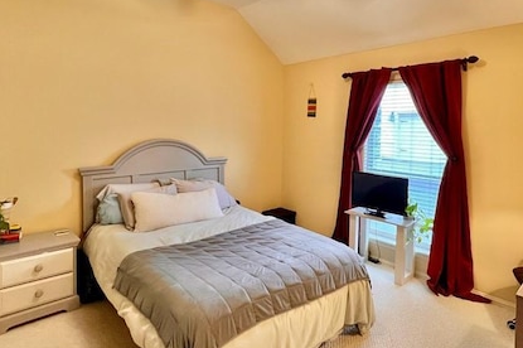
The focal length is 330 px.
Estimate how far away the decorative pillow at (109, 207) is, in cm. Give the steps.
Opposite edges: (109, 193), (109, 224)
Physical size ≈ 27.9 cm
Apparent size = 224 − 193 = 31 px
Depth = focal length × physical size / apparent size = 330 × 27.9 / 31 = 297.0 cm
